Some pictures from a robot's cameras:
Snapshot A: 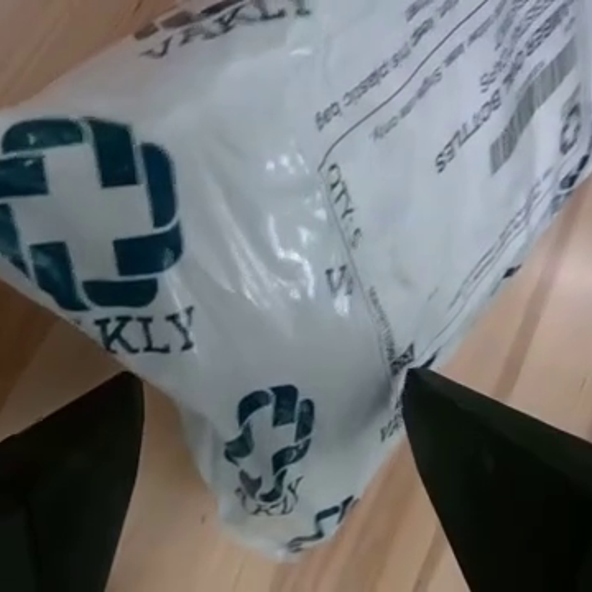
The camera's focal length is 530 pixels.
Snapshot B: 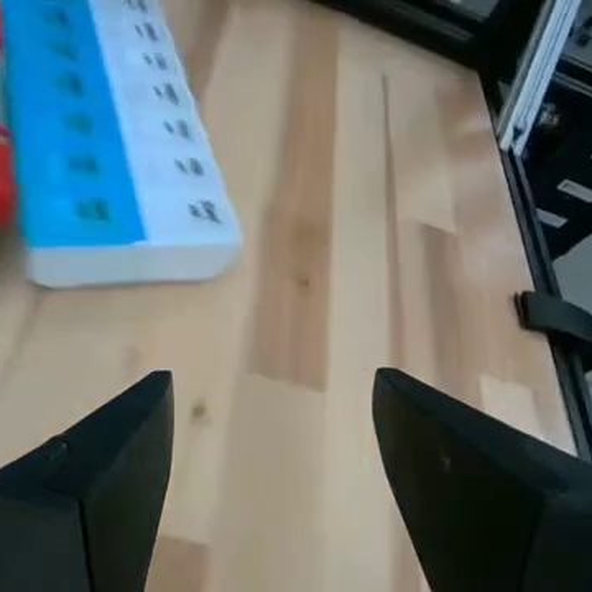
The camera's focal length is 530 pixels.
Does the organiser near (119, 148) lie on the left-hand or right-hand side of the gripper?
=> Left!
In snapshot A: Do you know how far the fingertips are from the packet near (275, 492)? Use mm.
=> Distance is 24 mm.
